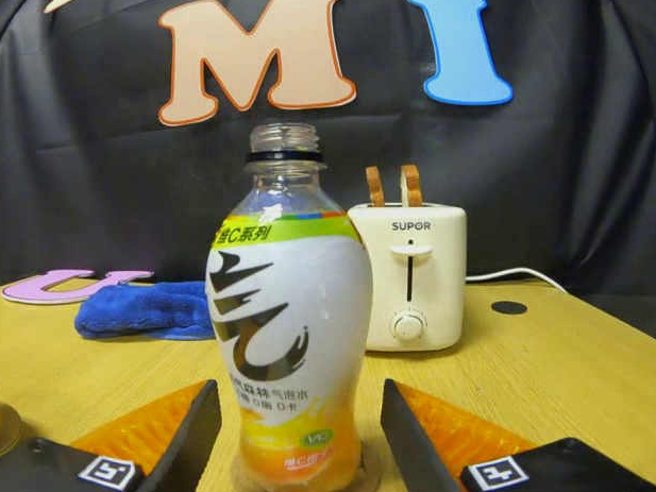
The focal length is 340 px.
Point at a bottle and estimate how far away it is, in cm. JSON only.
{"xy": [287, 272], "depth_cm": 11.9}
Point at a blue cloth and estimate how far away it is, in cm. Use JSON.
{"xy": [131, 309], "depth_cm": 40.5}
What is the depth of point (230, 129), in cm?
63.2
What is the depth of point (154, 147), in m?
0.65
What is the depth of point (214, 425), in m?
0.13
